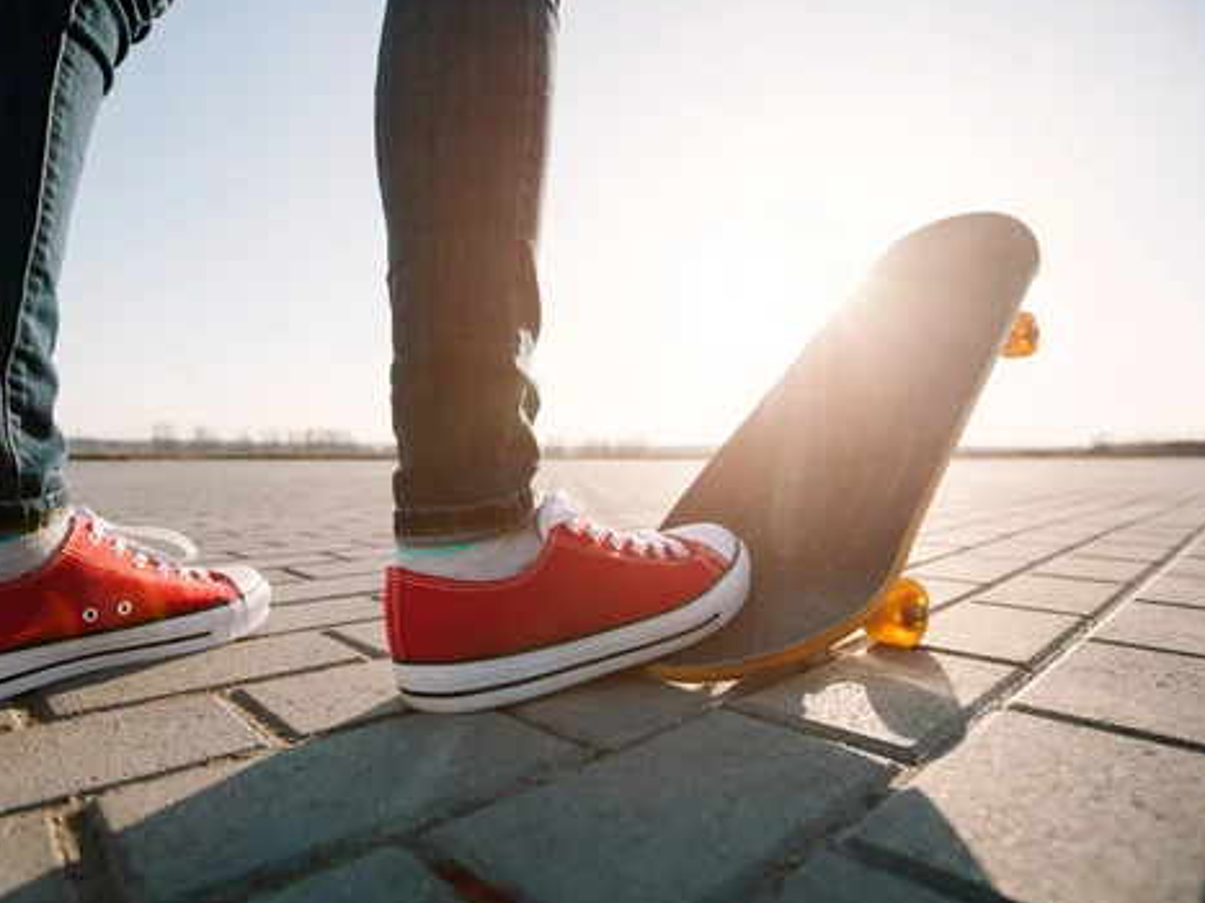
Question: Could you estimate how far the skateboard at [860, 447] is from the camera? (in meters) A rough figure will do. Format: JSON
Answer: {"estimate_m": 0.70}

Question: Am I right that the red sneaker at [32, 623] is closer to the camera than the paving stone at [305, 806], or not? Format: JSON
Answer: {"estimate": false}

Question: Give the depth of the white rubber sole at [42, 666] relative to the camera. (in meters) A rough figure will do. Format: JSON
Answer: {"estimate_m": 0.57}

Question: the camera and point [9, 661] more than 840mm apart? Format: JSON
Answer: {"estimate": false}

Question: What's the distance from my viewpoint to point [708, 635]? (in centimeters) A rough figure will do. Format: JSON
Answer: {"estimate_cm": 60}

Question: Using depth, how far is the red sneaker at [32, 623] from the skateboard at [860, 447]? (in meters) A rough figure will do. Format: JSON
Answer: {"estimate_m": 0.61}

